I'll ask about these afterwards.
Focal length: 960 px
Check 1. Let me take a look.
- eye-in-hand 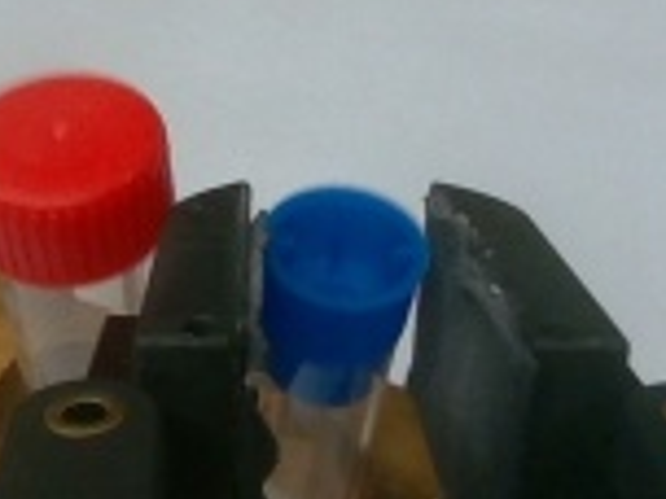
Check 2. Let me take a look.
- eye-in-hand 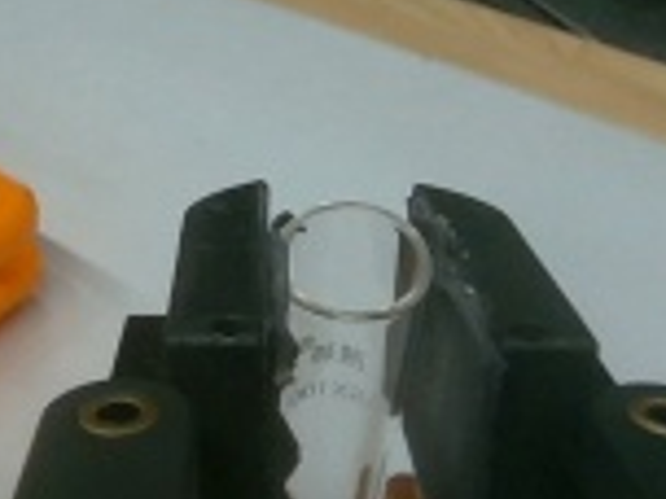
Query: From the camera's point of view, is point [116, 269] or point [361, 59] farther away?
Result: point [361, 59]
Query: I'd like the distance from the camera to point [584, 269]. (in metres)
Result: 0.346
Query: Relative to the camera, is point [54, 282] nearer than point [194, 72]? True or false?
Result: True
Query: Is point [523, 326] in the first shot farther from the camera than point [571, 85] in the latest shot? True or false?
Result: False
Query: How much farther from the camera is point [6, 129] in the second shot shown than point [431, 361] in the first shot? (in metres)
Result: 0.300
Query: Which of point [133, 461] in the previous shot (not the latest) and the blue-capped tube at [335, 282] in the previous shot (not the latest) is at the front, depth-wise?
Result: point [133, 461] in the previous shot (not the latest)
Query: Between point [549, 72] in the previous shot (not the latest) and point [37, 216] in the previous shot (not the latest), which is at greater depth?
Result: point [549, 72] in the previous shot (not the latest)
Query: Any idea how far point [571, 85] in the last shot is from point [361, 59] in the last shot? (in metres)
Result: 0.106
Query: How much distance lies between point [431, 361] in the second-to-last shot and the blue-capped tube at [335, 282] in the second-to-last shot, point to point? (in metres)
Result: 0.015
